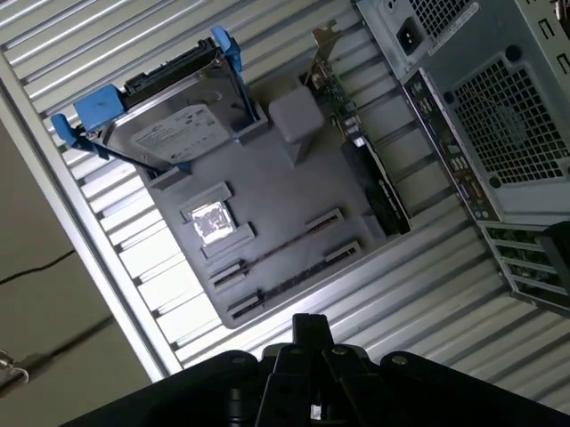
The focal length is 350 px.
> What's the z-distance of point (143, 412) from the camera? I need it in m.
Around 0.082 metres.
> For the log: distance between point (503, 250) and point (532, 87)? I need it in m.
My estimate is 0.176 metres.
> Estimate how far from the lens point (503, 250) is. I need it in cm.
33.7 centimetres.
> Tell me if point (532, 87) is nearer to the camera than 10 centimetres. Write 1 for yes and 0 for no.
0
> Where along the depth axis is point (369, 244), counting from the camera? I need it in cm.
Point (369, 244) sits about 36.1 centimetres away.
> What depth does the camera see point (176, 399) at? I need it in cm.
I'd say 8.9 centimetres.
